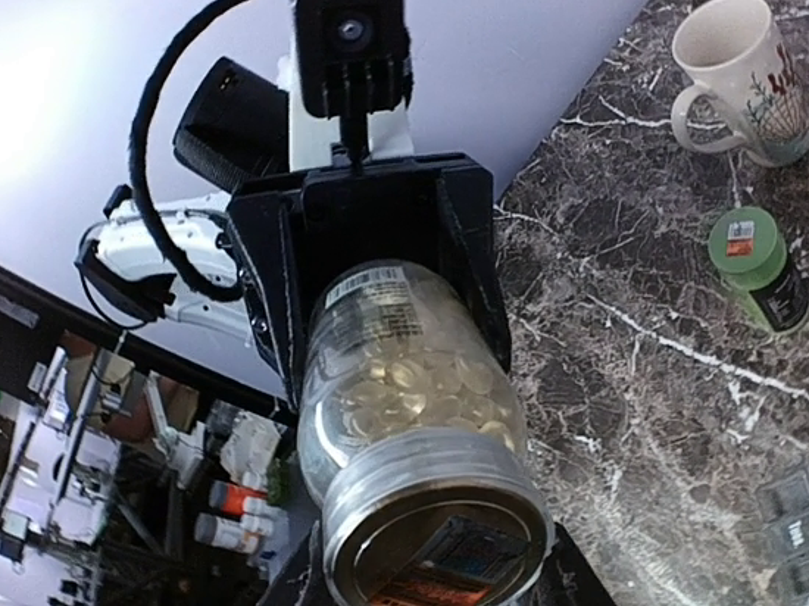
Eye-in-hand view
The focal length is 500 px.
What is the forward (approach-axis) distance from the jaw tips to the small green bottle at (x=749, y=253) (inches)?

The forward distance from the fingertips along the approach axis to the small green bottle at (x=749, y=253) is 7.5in.

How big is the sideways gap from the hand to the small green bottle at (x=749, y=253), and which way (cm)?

In the left-right direction, the small green bottle at (x=749, y=253) is displaced from the claw by 19.4cm right.

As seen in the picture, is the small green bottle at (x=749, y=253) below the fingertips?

No.

